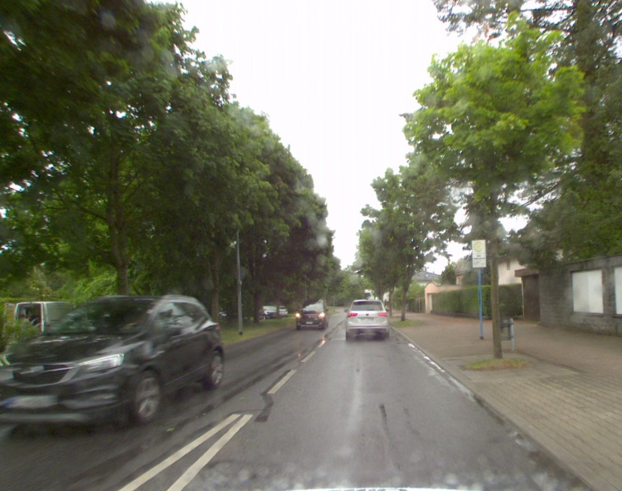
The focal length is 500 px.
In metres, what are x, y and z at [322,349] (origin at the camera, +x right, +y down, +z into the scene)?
(0.41, 3.25, 15.44)

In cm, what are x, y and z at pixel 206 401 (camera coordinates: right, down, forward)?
(-157, 236, 764)

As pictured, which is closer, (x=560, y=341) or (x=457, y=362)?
(x=457, y=362)

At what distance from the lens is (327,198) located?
3852cm

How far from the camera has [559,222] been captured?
15864 mm

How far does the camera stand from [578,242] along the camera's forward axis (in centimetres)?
1652

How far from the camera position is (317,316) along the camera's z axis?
96.6 ft

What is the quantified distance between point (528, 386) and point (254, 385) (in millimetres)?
4699

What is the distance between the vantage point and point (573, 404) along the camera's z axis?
20.3 ft

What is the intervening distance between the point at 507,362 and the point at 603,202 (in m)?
11.1

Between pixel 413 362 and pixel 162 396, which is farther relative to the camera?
pixel 413 362

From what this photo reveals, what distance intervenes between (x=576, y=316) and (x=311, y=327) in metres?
16.2

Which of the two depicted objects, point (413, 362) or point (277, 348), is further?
point (277, 348)

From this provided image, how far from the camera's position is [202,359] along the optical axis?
26.7 ft

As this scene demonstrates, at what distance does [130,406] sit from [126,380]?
0.33m

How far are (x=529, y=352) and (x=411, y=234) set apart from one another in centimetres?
2406

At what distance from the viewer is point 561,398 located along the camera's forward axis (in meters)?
6.59

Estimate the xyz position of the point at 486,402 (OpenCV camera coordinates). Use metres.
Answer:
(2.56, 2.25, 6.87)

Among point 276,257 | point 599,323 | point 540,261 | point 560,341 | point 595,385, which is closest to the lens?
point 595,385

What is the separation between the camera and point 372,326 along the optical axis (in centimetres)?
1924

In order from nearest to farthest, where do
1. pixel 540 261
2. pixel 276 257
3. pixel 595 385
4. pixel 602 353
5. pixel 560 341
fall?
pixel 595 385 < pixel 602 353 < pixel 560 341 < pixel 540 261 < pixel 276 257

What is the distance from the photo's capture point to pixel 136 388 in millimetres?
6545

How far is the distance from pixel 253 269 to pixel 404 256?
37.3 ft
